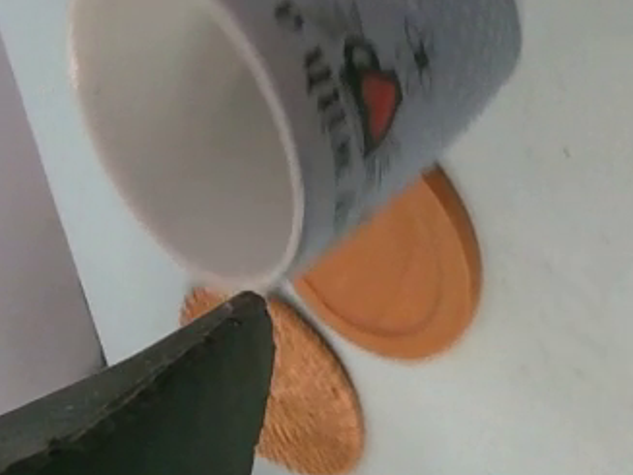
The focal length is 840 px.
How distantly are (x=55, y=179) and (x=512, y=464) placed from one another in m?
0.252

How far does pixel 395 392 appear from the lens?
307 millimetres

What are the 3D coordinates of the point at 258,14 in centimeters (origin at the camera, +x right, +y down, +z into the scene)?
(-0.9, -3.7, 14.0)

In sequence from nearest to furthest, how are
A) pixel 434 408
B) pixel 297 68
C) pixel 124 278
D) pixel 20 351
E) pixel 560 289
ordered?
pixel 297 68 < pixel 560 289 < pixel 434 408 < pixel 124 278 < pixel 20 351

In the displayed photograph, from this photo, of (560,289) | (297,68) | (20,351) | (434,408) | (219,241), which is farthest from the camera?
(20,351)

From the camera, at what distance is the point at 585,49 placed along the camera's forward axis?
19.0 centimetres

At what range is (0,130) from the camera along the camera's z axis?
48.2 centimetres

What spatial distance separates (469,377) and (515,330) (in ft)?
0.107

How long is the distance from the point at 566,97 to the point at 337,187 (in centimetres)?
8.3

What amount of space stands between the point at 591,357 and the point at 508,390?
0.039m

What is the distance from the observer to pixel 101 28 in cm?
16.7

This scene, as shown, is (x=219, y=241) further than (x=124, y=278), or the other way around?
(x=124, y=278)

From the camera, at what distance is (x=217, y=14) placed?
0.140 metres

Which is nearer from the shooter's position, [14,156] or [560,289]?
[560,289]

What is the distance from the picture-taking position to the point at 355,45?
0.485 feet

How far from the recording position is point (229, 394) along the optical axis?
0.431 ft

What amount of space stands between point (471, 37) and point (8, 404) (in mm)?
440

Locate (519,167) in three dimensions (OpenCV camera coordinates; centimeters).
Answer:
(5.5, -1.9, 22.0)

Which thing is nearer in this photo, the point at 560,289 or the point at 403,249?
the point at 560,289

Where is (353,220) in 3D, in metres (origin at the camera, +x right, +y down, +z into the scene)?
(0.007, -0.003, 0.158)

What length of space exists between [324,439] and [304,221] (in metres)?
0.221

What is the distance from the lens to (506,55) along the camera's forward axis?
19.4 cm

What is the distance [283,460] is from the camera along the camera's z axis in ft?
1.242
